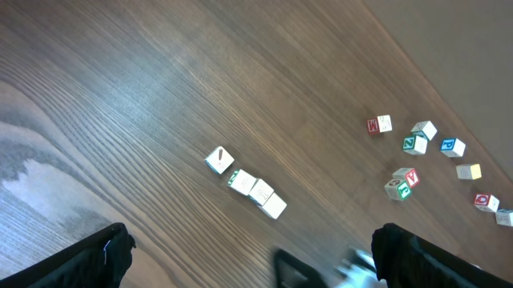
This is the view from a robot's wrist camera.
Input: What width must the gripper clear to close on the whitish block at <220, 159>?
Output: about 3.1 centimeters
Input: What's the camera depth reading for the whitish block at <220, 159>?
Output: about 38.2 centimeters
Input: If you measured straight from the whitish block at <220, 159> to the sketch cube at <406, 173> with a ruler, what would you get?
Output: about 36.4 centimeters
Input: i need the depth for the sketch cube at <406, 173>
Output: about 49.8 centimeters
